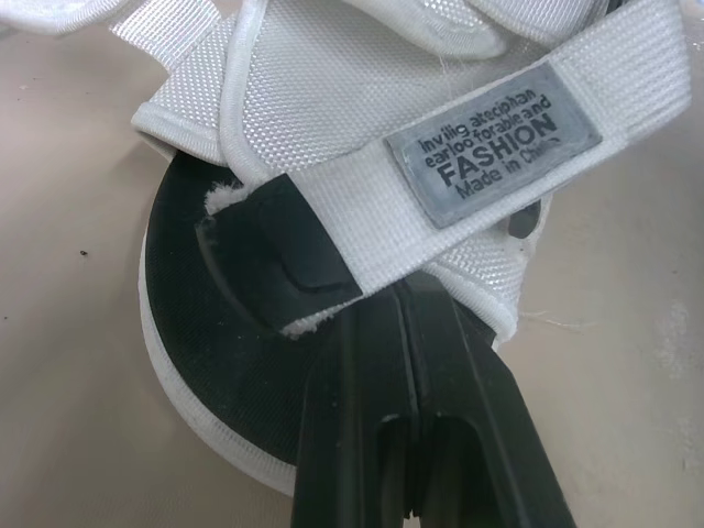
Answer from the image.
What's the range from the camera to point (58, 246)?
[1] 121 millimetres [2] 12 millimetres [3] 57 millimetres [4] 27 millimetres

[1]

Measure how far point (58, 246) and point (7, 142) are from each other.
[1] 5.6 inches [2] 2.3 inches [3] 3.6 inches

[2]

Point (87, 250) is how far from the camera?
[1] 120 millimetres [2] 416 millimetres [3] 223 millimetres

[1]

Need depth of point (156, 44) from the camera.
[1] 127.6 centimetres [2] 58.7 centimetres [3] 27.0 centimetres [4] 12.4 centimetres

[4]

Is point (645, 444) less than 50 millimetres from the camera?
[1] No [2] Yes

[1]

